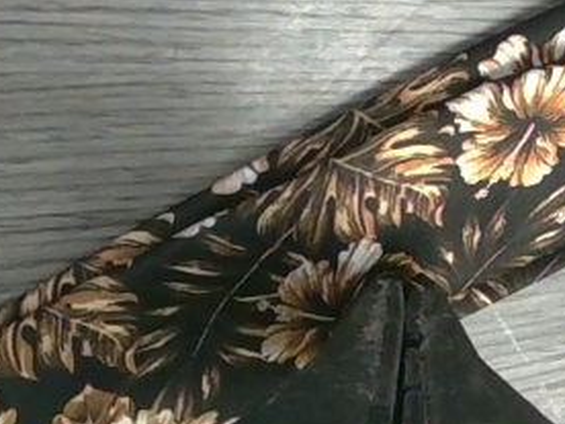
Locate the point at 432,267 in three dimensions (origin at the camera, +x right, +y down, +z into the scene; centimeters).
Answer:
(2.5, 0.9, 14.2)

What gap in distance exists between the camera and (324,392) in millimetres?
96

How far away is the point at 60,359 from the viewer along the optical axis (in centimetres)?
13.0

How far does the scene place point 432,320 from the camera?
12.1 cm

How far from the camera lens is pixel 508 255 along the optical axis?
14.5cm

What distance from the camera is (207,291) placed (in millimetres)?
133

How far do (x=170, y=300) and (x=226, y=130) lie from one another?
2.6 centimetres

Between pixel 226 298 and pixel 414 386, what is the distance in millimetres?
43

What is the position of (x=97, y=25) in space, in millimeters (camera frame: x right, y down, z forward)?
(-23, -24, 119)

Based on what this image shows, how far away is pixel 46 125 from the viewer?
0.400 feet

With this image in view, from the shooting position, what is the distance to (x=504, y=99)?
0.450ft

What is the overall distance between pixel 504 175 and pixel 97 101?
0.209ft

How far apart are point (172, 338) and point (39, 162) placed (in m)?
0.031

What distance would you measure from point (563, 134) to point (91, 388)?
8.3 cm

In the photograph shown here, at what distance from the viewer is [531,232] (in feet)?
0.475

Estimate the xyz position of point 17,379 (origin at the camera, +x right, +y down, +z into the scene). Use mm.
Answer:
(-36, 23, 129)

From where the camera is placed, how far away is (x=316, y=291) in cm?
13.8
